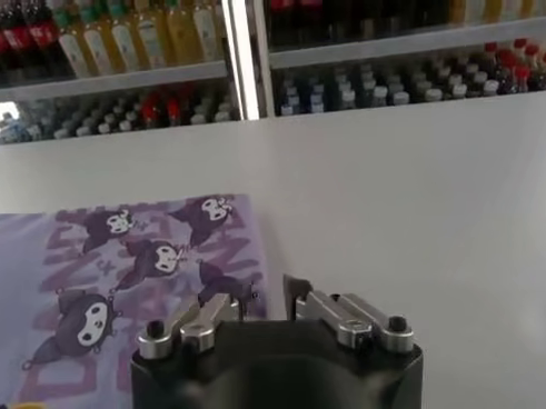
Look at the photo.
* **camera-to-surface at (516, 181) distance (centimetres):** 31.4
* **extra camera distance the surface at (73, 99) compared to the surface at (89, 263) (centimetres):** 96.9
* **shallower of the surface at (290, 195) and the surface at (1, 328):** surface at (1, 328)
* **larger camera distance the surface at (540, 375) or the surface at (456, 170):** surface at (456, 170)
* **3D distance between the surface at (1, 328) and the surface at (290, 195) (centimetres):** 23.9
